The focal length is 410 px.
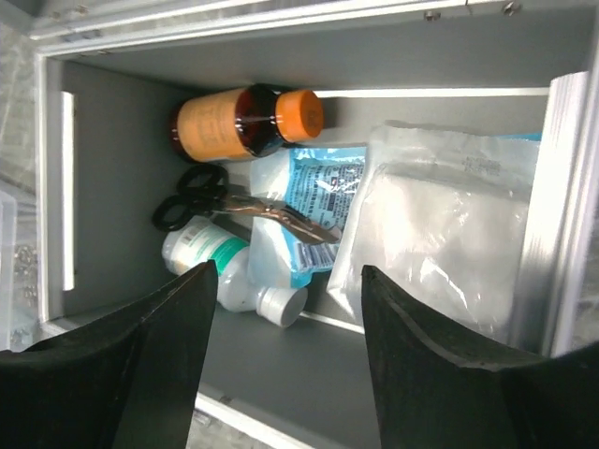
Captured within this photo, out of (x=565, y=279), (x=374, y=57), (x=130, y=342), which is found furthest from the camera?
(x=374, y=57)

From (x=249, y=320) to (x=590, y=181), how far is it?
0.21 meters

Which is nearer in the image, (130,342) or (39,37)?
(130,342)

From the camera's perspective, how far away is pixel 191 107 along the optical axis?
0.26 metres

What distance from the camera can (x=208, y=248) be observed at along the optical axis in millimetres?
265

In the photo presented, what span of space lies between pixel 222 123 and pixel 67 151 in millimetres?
87

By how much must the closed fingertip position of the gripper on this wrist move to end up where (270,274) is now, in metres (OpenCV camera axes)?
(-0.014, 0.013, 0.106)

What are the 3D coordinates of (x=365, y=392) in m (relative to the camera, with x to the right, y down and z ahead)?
(0.031, 0.079, 0.191)

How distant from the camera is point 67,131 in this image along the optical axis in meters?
0.22

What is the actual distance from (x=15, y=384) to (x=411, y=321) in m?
0.07

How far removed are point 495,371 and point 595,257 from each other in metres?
0.19

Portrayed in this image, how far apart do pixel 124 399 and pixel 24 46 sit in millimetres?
512

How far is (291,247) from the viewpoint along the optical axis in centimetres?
25.2

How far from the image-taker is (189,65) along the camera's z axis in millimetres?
212

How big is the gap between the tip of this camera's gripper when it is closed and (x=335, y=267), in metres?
0.07

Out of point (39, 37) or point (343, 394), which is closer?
point (343, 394)

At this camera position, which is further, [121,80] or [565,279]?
[121,80]

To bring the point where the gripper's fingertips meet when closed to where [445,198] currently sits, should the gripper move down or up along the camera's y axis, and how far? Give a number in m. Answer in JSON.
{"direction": "up", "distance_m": 0.030}

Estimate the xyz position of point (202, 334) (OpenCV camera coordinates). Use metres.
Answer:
(-0.031, 0.035, 0.130)

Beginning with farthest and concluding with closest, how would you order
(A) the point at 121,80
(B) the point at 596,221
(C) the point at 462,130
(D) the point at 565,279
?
1. (A) the point at 121,80
2. (C) the point at 462,130
3. (B) the point at 596,221
4. (D) the point at 565,279

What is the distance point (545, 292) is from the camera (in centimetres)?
10.9

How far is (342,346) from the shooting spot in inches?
9.33

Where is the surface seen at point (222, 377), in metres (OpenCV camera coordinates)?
(-0.037, 0.072, 0.192)

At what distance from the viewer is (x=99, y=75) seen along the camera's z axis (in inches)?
9.27

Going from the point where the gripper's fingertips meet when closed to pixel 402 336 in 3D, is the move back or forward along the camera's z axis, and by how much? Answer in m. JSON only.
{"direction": "back", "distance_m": 0.063}

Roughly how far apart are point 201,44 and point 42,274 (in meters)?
0.16

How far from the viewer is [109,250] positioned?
10.16 inches
